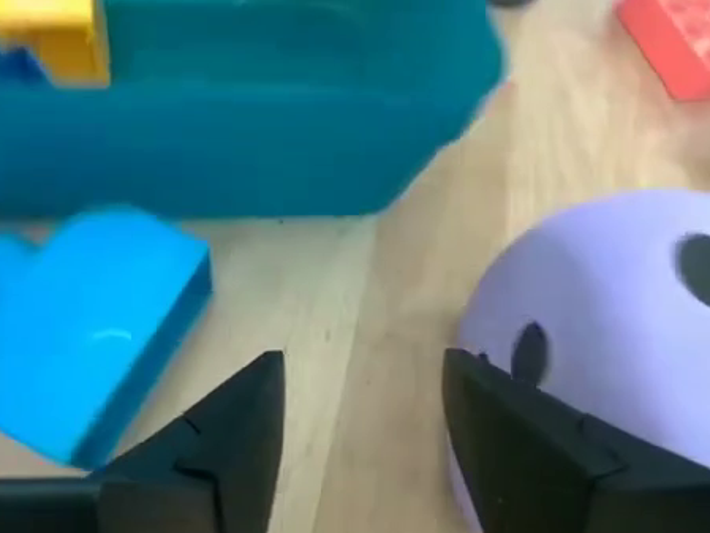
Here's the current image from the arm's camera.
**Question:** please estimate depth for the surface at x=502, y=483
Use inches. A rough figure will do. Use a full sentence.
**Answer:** In this image, the depth of the surface at x=502, y=483 is roughly 3 in.

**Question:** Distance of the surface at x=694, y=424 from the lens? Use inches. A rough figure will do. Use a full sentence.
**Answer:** In this image, the depth of the surface at x=694, y=424 is roughly 4 in.

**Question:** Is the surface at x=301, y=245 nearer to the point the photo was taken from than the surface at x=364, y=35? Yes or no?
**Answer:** Yes.

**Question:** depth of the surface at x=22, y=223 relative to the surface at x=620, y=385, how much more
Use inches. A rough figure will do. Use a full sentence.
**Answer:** Depth-wise, the surface at x=22, y=223 exceeds the surface at x=620, y=385 by 2 in.

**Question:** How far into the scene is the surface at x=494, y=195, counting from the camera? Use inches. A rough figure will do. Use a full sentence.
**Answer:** The distance from the camera to the surface at x=494, y=195 is 8 in.

